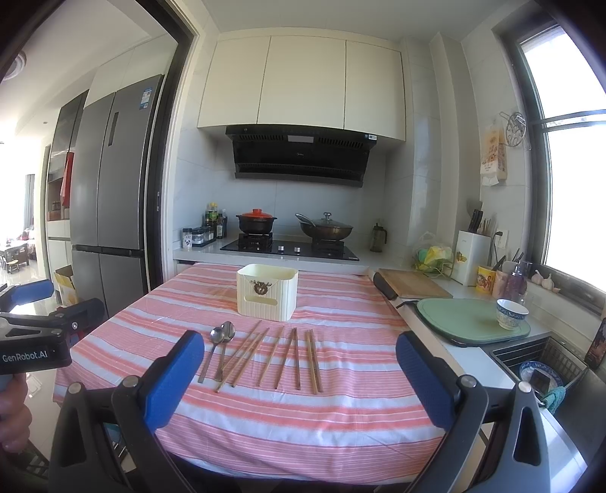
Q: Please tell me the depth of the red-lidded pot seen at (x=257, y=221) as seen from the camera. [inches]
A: 51.9 inches
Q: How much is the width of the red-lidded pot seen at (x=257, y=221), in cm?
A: 20.4 centimetres
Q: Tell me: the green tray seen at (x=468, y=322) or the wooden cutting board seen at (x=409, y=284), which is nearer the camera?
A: the green tray
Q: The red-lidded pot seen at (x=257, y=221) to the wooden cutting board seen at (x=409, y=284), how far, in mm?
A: 893 millimetres
